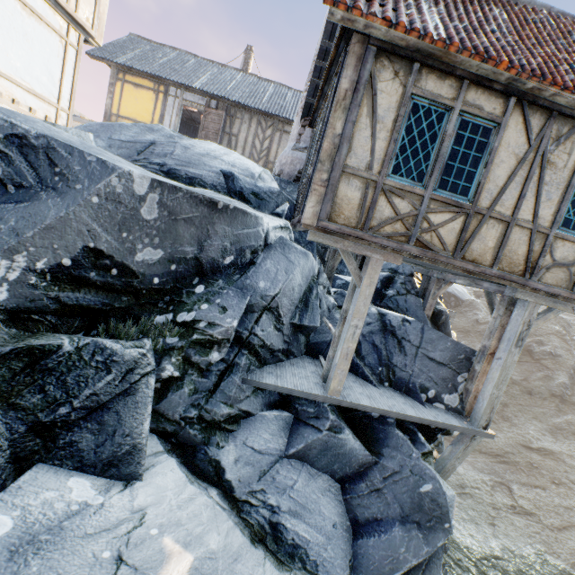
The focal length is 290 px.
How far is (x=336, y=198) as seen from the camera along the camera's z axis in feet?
16.0

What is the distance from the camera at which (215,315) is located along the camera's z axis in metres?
4.82

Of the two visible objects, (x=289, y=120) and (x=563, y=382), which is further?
(x=563, y=382)

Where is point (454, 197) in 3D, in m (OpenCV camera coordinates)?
(2.89, -1.57, 4.99)

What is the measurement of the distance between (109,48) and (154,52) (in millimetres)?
2321

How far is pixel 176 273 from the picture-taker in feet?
15.3

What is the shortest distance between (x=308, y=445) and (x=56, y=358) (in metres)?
4.54

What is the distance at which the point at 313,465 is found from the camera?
5848 mm

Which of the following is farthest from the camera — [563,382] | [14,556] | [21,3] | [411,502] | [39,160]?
[563,382]

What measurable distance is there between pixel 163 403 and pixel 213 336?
1.30 m

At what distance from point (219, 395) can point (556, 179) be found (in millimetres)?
7070

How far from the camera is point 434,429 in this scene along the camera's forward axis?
254 inches

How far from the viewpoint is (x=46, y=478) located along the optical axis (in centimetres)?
308

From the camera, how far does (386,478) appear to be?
225 inches

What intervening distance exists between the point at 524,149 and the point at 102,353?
23.7 feet

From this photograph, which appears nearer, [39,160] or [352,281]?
[39,160]

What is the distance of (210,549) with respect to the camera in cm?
377

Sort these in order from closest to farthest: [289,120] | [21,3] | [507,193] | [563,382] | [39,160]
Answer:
[39,160]
[507,193]
[21,3]
[289,120]
[563,382]

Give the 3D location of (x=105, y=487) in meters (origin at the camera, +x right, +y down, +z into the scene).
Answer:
(-2.19, 2.41, 3.46)

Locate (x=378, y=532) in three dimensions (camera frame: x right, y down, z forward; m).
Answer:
(1.70, 4.57, 5.37)

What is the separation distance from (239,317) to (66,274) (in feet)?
8.26

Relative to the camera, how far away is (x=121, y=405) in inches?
146

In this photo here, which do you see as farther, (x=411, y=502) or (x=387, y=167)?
(x=411, y=502)
